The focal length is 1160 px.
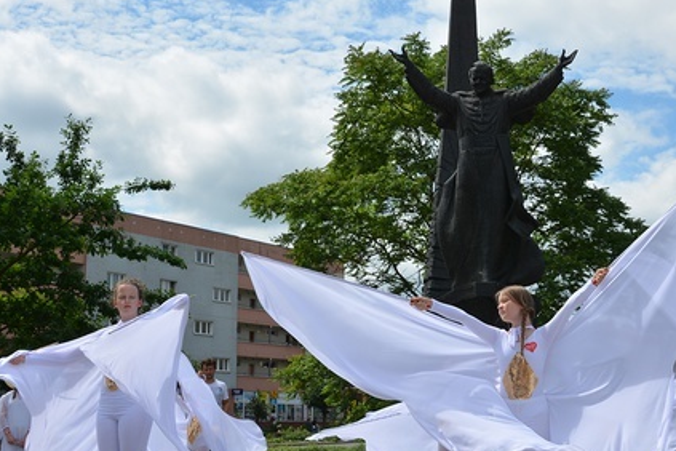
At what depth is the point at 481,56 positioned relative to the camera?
133 feet

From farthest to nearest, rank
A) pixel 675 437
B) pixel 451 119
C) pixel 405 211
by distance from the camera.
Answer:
pixel 405 211 > pixel 451 119 > pixel 675 437

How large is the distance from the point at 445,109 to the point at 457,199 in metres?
1.22

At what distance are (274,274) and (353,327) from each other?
2.03 ft

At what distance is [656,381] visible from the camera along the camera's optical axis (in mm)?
7319

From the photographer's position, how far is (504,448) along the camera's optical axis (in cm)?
656

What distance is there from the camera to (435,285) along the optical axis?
627 inches

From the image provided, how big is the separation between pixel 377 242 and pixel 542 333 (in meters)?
33.7

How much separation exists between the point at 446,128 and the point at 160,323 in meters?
8.11

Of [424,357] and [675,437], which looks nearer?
[424,357]

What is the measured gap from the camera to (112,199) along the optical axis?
2758 centimetres

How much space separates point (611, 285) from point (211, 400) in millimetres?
4963

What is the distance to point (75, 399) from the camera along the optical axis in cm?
928

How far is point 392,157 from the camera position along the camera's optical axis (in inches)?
1621

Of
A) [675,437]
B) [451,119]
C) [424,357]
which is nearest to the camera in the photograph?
[424,357]

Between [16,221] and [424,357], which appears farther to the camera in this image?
[16,221]

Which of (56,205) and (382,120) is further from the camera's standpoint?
(382,120)

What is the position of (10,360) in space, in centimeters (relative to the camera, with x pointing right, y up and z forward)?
(-250, -103, 912)

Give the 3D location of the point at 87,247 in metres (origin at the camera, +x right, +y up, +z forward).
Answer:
(-5.79, -0.49, 27.43)

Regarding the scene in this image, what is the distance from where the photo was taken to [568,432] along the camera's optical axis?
23.8 ft

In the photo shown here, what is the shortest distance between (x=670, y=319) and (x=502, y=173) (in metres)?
7.91

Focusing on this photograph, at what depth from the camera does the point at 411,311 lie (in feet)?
25.1

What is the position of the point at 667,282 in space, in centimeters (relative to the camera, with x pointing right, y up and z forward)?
(215, -37, 748)
